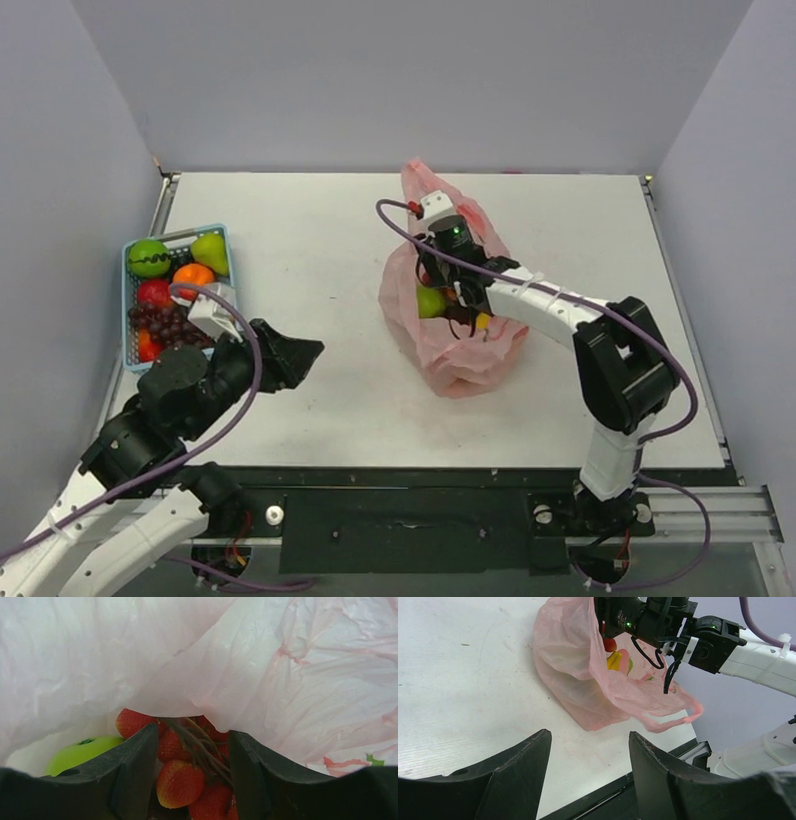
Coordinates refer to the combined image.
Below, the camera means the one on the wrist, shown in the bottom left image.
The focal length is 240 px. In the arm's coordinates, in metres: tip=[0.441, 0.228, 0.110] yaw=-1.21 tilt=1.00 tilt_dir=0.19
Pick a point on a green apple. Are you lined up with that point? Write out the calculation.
Green apple: pixel (75, 752)
Going straight down, the gripper lands at: (176, 728)
Offset right in the image: about -0.077 m
Offset up in the image: about -0.019 m
Image right, in the arm's axes = (cos(yaw), sin(yaw)) = (cos(-1.21), sin(-1.21)) = (0.353, -0.936)
Image up, in the arm's axes = (-sin(yaw), cos(yaw)) = (0.936, 0.353)
Move = offset right * image right + offset up * image up = -0.077 * (0.353, -0.936) + (-0.019) * (0.936, 0.353) = (-0.045, 0.065) m
New position = tip + move = (0.441, 0.228) + (-0.045, 0.065) = (0.396, 0.293) m
Length of the move = sqrt((-0.045)^2 + 0.065^2) = 0.079 m
Lined up (within 0.02 m)? 0.079 >= 0.02, so no
